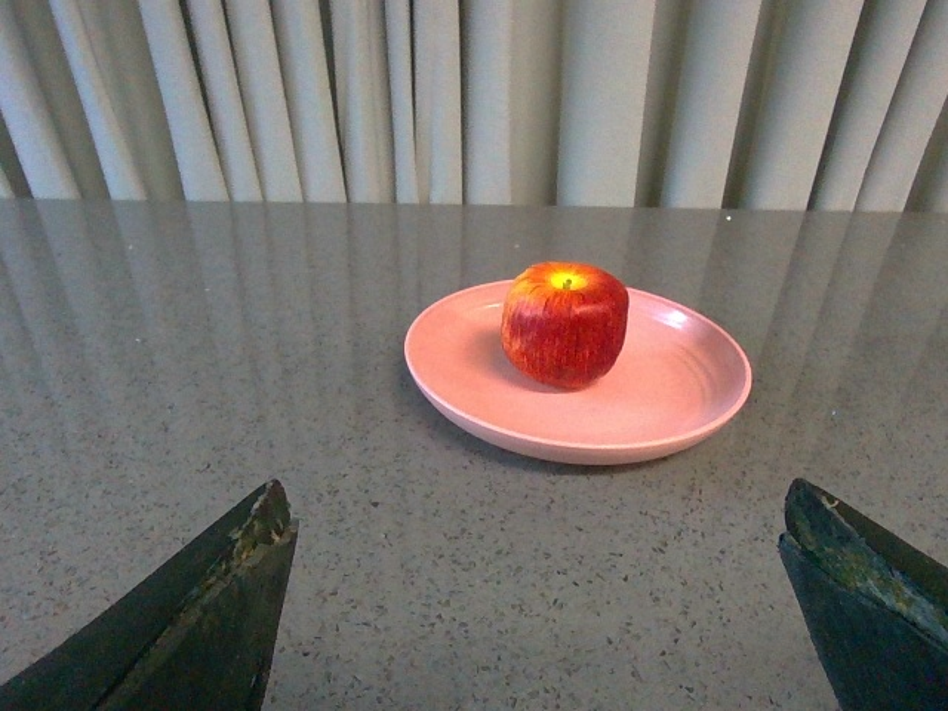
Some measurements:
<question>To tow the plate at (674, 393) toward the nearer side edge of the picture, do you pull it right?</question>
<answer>yes</answer>
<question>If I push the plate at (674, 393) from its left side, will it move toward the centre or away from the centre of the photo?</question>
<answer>away from the centre</answer>
